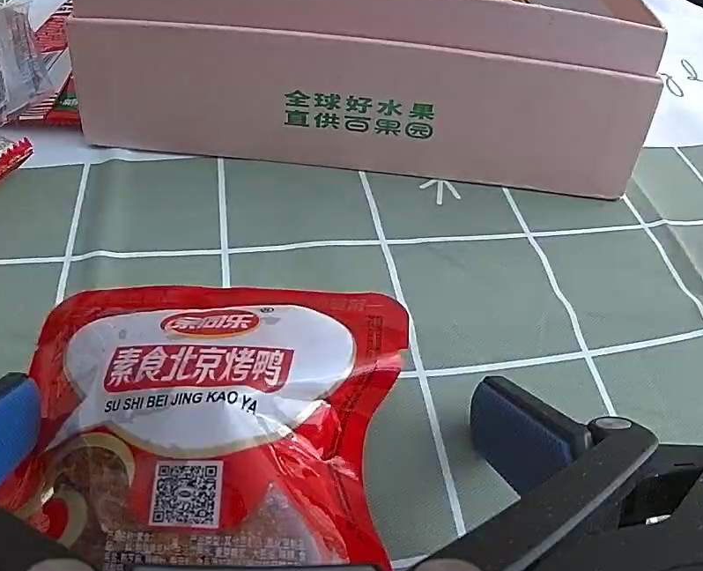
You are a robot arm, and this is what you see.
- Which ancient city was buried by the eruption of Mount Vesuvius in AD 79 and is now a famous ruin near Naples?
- Pompeii
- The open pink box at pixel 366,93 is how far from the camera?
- 205 millimeters.
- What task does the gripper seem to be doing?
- It seems to be picking up or putting down a snack packet, perhaps to pack it in the box.
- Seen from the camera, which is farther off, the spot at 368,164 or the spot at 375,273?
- The spot at 368,164.
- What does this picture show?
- A gripper's open jaws are around a red and white snack packet on a green tablecloth with white grid lines, with a pink box and other packets behind it.
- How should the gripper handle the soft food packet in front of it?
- Grip it gently by its sides so the packaging doesn't tear or burst.
